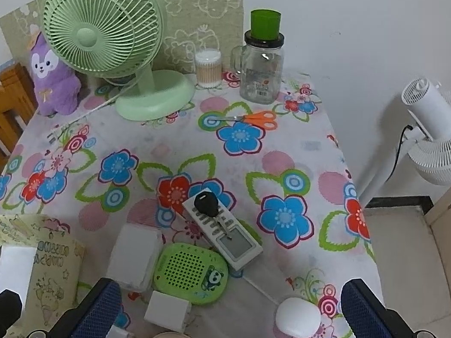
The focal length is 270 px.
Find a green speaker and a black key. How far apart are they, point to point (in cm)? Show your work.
Green speaker: pixel (190, 275), depth ≈ 31.9 cm
Black key: pixel (206, 205), depth ≈ 34.8 cm
Gap across the image ≈ 8.9 cm
Depth gap = 34.8 − 31.9 = 2.9 cm
Straight-line distance = √(gap across the image² + depth gap²) = √(8.9² + 2.9²) = 9.4 cm
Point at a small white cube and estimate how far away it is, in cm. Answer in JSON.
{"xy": [166, 311], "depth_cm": 27.9}
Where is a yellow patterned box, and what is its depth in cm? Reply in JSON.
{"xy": [61, 255], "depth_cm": 27.7}
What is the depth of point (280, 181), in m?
0.401
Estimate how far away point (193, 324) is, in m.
0.293
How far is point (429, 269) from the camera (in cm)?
103.5
